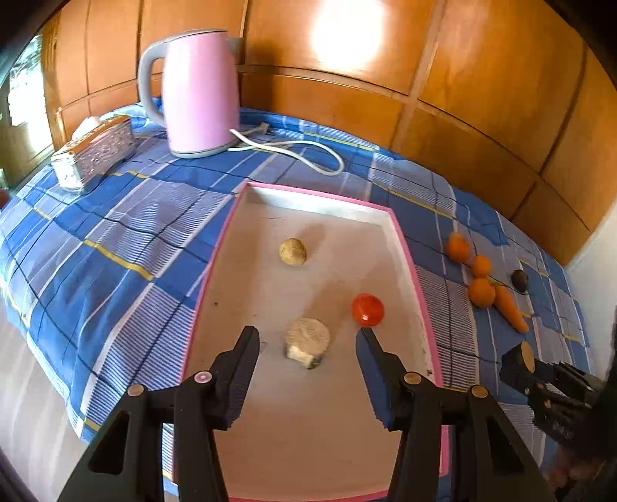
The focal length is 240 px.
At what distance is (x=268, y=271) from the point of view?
0.226m

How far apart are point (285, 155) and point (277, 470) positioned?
444mm

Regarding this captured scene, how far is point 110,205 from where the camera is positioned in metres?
0.263

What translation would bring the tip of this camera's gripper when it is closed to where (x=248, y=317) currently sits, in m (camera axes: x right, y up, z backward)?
(-0.048, -0.005, -0.061)

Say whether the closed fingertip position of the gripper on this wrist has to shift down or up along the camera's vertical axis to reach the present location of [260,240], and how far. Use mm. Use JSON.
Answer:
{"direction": "up", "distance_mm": 65}

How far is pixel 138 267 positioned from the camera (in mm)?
202

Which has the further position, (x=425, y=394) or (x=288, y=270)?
(x=288, y=270)

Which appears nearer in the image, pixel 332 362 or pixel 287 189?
pixel 332 362

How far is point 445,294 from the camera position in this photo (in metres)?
0.253

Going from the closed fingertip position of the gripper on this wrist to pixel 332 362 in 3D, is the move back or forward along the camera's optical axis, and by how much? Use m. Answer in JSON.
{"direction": "forward", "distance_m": 0.050}

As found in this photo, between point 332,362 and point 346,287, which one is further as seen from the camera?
point 346,287

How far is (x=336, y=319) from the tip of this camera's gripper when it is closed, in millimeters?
81

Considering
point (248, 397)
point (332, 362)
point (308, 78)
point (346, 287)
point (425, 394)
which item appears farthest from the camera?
point (308, 78)

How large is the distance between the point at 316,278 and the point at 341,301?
33mm

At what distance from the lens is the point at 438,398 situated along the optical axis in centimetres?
6.2

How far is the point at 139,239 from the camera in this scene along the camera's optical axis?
227mm

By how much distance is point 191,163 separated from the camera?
13.69 inches

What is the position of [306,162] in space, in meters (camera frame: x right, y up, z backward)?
(0.001, 0.165, -0.340)

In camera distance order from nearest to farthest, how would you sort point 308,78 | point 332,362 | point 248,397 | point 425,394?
1. point 425,394
2. point 248,397
3. point 332,362
4. point 308,78

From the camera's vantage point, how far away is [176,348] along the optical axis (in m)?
0.168

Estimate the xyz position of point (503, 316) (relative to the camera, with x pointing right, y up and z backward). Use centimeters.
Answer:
(28.8, -6.9, -25.1)

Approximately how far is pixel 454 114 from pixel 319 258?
1.465ft

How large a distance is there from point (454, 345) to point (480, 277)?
136mm

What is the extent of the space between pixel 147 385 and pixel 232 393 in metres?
0.131

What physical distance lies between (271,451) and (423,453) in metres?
0.129

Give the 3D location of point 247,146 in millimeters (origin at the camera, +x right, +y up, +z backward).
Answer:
(-112, 235, -402)

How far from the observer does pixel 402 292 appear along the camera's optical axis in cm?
23.3
